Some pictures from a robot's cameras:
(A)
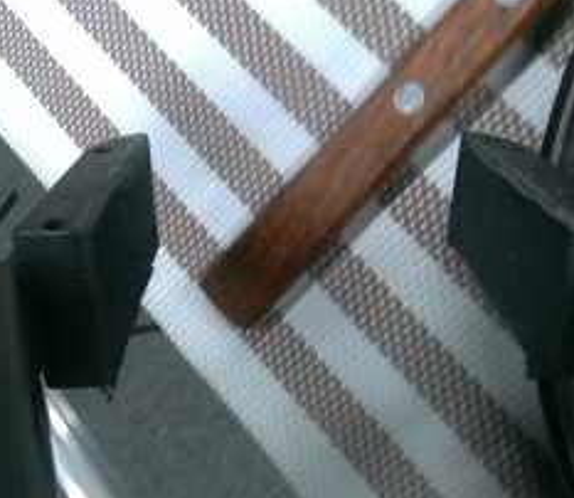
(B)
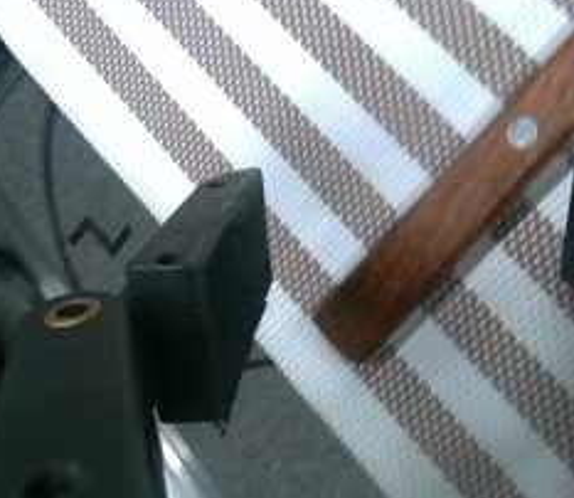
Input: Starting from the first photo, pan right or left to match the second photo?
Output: left
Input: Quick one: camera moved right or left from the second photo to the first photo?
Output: right
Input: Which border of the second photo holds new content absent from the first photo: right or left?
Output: left
